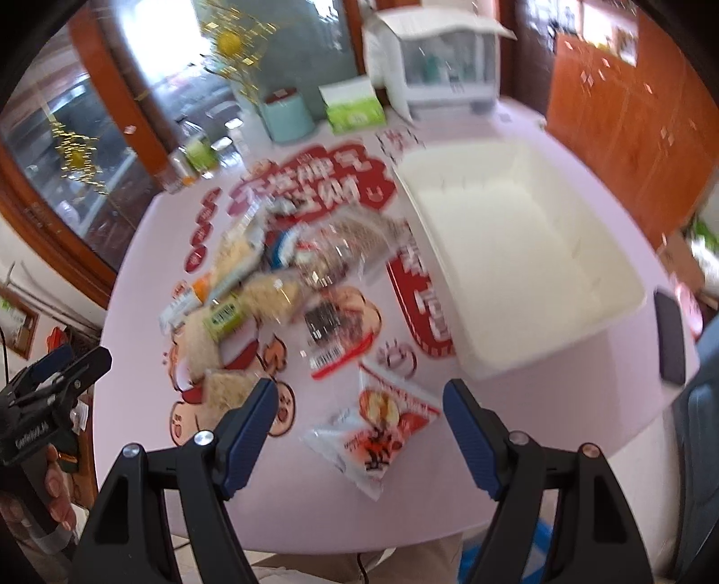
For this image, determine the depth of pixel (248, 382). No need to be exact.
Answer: Roughly 28 centimetres
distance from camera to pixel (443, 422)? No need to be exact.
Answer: Roughly 25 centimetres
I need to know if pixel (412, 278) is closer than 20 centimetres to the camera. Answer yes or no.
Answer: No
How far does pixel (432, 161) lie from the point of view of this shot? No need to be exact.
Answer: Roughly 36 centimetres
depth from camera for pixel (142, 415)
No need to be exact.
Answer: Roughly 31 centimetres
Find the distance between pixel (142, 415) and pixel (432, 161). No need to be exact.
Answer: Roughly 60 centimetres
